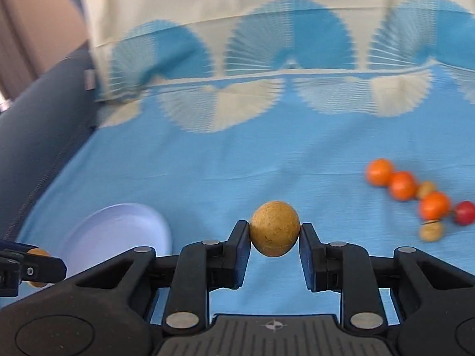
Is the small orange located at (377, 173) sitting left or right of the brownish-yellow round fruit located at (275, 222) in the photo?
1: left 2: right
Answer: 2
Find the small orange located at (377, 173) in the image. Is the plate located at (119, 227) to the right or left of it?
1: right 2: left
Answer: 2
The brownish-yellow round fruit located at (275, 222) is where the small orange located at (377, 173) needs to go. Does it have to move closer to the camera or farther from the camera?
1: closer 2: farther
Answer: 1
